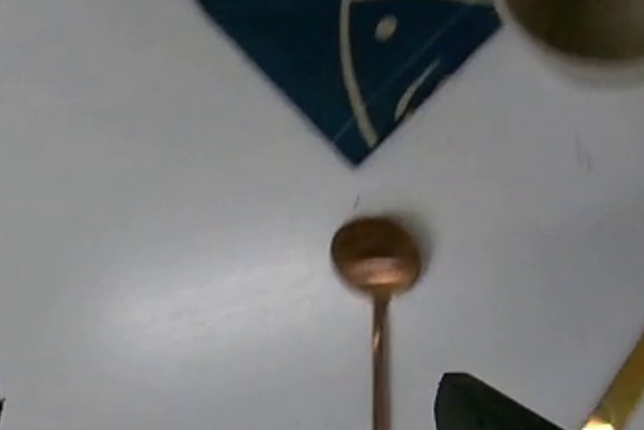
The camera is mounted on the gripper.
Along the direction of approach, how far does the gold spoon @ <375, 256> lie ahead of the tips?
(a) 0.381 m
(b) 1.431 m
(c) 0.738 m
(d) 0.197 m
(d) 0.197 m
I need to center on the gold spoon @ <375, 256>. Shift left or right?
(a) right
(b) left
(a) right
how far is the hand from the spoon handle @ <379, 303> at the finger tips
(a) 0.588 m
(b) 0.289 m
(b) 0.289 m
